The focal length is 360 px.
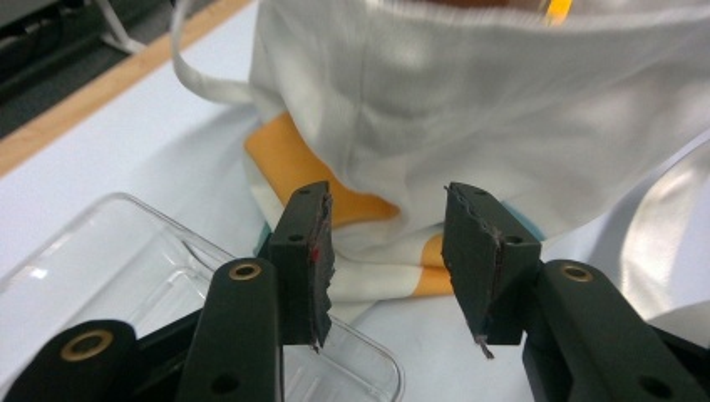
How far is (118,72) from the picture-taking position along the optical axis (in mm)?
398

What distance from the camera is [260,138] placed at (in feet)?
0.734

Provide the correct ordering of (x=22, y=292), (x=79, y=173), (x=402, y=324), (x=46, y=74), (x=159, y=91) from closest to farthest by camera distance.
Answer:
1. (x=402, y=324)
2. (x=22, y=292)
3. (x=79, y=173)
4. (x=159, y=91)
5. (x=46, y=74)

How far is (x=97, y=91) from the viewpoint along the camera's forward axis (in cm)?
38.1

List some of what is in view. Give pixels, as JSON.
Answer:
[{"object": "white cloth", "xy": [504, 109]}]

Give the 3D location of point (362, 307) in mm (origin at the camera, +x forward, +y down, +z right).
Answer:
(206, 60, 4)

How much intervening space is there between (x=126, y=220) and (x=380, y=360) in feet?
0.659

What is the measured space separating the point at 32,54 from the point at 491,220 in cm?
212.6

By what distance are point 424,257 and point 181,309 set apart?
0.146 metres

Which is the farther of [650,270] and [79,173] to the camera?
[79,173]

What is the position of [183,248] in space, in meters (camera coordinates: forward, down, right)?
(0.241, 0.031, -0.114)

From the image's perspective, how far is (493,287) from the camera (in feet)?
0.253

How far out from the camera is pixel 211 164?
0.930 ft

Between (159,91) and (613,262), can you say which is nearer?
(613,262)

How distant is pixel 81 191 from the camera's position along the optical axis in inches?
10.77

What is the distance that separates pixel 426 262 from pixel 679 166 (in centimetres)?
20.0

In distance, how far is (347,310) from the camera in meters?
0.206

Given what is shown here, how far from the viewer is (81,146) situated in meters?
0.303
